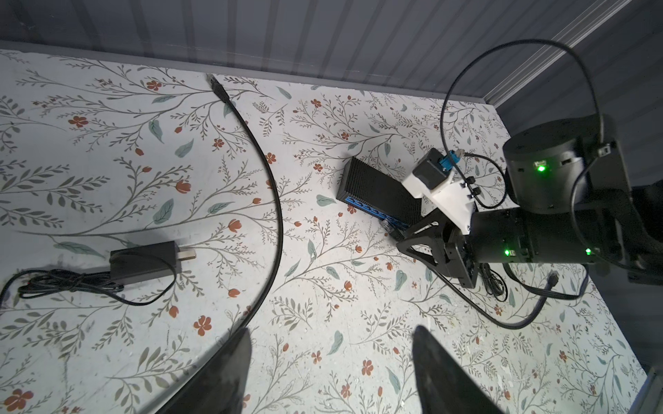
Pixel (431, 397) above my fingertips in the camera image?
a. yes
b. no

b

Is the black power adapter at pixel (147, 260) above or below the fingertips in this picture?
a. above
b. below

a

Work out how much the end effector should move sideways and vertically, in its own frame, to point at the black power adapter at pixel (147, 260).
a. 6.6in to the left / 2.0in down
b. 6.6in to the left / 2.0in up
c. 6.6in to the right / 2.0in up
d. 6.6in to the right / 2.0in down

a

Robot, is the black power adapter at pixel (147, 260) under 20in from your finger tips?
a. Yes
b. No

a

